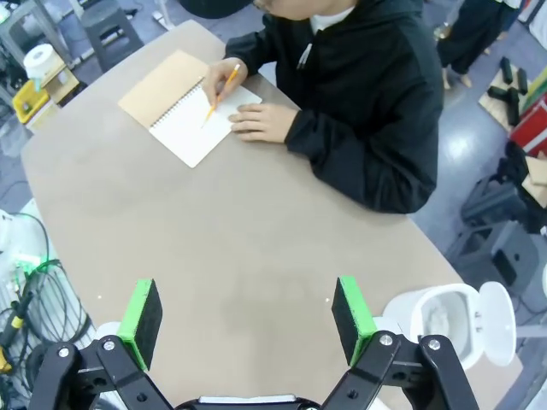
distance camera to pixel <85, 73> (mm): 1803
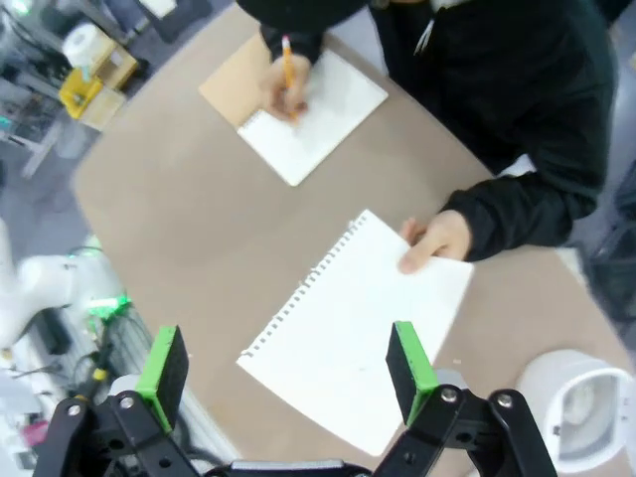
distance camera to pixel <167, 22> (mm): 1669
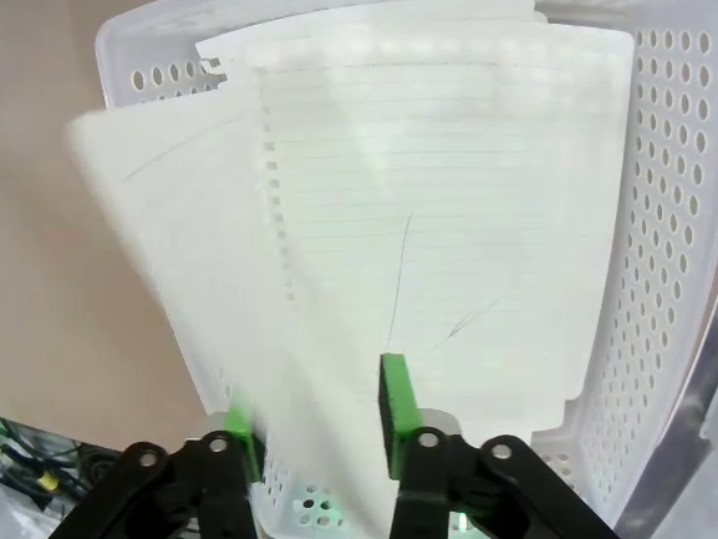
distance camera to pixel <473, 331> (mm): 238
